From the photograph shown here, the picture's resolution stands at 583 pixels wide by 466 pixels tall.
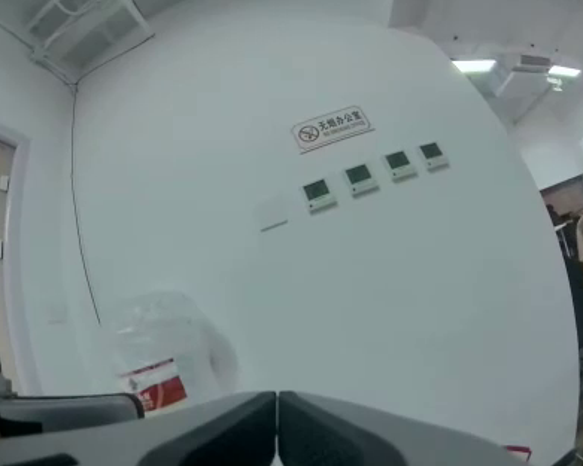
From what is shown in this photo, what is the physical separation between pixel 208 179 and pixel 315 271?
48.0 cm

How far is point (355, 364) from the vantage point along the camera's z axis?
545 millimetres

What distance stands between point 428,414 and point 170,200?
1104mm

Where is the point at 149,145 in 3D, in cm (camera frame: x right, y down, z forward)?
(-58.7, -39.8, 85.2)

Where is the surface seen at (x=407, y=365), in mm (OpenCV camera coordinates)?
(338, 357, 526)

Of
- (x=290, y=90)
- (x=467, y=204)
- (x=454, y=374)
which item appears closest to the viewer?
(x=454, y=374)

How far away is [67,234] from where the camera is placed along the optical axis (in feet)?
2.634

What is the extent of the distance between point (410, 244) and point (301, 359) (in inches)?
17.89

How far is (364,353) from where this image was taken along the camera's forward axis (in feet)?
1.807

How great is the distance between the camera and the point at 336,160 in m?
0.713

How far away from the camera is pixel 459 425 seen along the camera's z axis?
44.7cm

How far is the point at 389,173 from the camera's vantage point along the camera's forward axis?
2.232ft

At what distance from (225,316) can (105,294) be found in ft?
1.786

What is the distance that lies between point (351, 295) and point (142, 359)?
55.2cm

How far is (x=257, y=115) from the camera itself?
80.2 centimetres

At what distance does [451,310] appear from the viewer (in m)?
0.554

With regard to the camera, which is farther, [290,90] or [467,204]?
[290,90]

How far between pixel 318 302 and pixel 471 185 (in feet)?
2.056

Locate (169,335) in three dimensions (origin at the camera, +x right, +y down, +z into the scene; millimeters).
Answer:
(-276, 223, 424)

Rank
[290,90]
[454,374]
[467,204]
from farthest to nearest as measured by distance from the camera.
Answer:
[290,90], [467,204], [454,374]

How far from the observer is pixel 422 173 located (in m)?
0.670

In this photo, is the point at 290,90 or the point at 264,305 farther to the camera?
the point at 290,90
